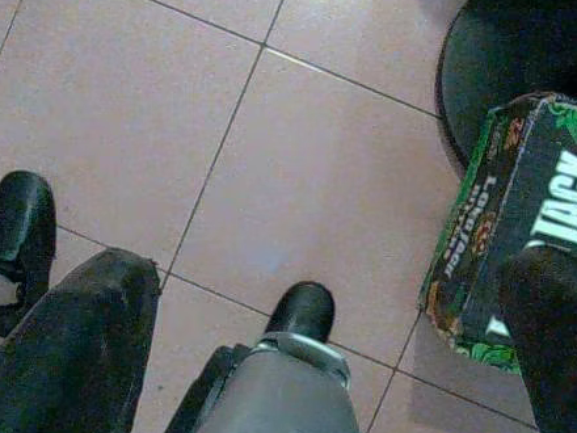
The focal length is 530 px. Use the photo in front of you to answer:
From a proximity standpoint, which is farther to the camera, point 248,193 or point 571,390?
point 248,193

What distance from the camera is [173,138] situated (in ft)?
2.083

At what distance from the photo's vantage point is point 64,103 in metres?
0.642

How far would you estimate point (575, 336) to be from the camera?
7.6 cm

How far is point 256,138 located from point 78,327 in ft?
1.912

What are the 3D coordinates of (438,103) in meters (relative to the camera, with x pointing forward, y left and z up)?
(0.632, -0.178, 0.134)

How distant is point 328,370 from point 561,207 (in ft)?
0.888

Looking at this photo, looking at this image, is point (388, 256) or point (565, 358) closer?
point (565, 358)

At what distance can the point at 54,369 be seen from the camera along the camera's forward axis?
0.062 m

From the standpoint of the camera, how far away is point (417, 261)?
2.081ft

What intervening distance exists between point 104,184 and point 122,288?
0.594 metres

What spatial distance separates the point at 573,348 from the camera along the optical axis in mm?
76

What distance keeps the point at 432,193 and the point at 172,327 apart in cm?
35.7

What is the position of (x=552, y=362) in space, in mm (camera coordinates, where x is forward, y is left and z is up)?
(82, -42, -23)

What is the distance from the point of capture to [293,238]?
644mm

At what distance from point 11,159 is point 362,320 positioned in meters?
0.473

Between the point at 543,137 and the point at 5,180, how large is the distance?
59.7cm

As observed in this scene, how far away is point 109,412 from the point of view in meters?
0.076

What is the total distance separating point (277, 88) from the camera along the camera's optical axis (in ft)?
2.094

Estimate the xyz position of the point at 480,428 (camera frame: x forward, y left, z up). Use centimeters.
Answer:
(63.4, -23.4, -25.8)

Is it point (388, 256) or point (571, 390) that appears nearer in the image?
point (571, 390)
